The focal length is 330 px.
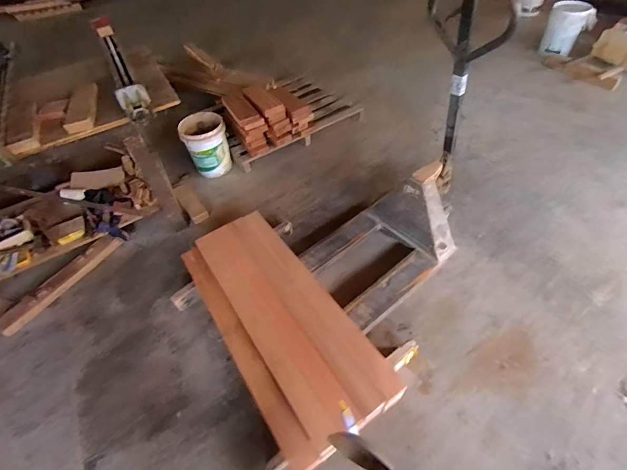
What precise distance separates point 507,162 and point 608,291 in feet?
3.10

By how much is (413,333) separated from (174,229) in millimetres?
1554

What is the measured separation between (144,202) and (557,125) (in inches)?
109.05

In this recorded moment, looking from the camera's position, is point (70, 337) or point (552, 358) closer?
point (552, 358)

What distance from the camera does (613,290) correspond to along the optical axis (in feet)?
4.86

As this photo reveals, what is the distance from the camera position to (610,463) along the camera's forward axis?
3.521ft

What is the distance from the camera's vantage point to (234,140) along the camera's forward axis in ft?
8.28

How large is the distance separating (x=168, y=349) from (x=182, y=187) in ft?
3.38

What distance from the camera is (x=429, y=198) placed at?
5.088 ft

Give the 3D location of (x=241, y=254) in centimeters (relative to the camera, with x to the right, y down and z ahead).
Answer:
(-35.4, 9.4, 163.0)

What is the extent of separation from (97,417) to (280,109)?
1894mm

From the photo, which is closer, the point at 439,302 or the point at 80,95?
the point at 439,302

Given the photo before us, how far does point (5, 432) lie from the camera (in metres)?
1.47

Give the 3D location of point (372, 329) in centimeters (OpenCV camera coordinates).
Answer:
(25.9, 41.1, 145.8)

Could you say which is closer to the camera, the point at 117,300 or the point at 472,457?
the point at 472,457

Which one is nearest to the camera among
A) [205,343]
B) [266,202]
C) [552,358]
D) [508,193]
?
[552,358]

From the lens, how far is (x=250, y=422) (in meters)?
1.32

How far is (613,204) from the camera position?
168.2 cm

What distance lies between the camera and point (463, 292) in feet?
5.15

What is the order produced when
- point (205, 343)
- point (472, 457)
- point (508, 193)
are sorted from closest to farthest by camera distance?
point (472, 457) → point (205, 343) → point (508, 193)

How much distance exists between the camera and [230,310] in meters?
1.50

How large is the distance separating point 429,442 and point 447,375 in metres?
0.26

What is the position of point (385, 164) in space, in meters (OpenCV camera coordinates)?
(0.465, -0.458, 2.158)
